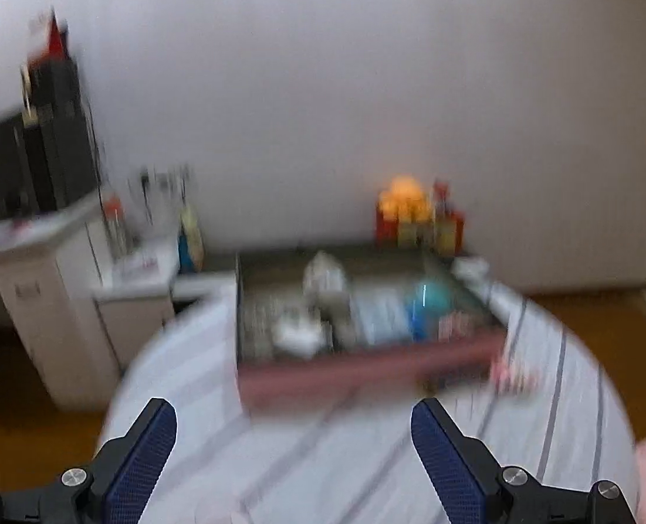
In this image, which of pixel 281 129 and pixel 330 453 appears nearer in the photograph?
pixel 330 453

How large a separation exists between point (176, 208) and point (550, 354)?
1385 millimetres

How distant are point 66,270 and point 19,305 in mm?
237

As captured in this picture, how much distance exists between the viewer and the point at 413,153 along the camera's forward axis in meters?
1.458

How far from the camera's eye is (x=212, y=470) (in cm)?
25.0

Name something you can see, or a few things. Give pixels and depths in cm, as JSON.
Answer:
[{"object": "striped table", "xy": [357, 506], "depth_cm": 22.4}, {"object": "pink-edged tray", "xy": [357, 383], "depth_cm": 32.7}]

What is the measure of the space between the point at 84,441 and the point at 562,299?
8.454 ft

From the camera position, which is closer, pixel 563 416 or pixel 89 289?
pixel 563 416

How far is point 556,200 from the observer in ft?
5.373

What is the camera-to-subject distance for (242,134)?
1.332 m

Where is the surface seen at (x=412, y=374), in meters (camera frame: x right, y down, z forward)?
(0.089, 0.108, 0.336)

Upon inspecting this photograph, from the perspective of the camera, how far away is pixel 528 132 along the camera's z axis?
147.5 centimetres

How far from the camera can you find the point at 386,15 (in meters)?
1.205

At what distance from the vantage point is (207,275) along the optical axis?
1.266 meters

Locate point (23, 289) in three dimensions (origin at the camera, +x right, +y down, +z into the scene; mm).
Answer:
(-966, 56, 875)

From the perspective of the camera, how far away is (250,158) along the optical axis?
1376mm

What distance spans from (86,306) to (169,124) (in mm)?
759
